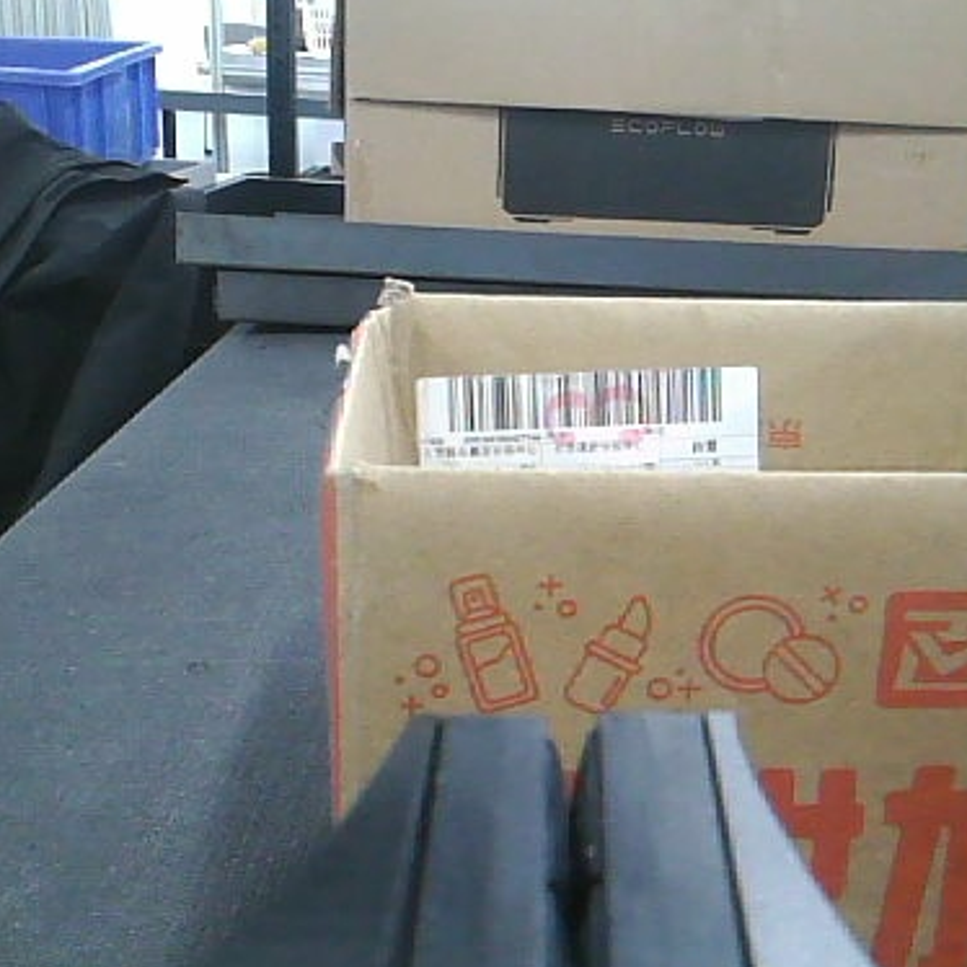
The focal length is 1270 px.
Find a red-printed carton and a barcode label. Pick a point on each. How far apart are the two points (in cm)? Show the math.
Red-printed carton: pixel (859, 727), depth: about 22.5 cm
Barcode label: pixel (590, 420), depth: about 34.2 cm
Offset in the image plane: about 7.0 cm
Depth offset = 34.2 - 22.5 = 11.7 cm
Total distance = sqrt(offset in the image plane^2 + depth offset^2) = sqrt(7.0^2 + 11.7^2) = 13.6 cm
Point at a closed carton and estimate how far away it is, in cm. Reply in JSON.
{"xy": [668, 63], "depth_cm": 94.8}
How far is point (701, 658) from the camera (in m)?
0.221
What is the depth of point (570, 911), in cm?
8.2
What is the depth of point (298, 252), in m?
0.927
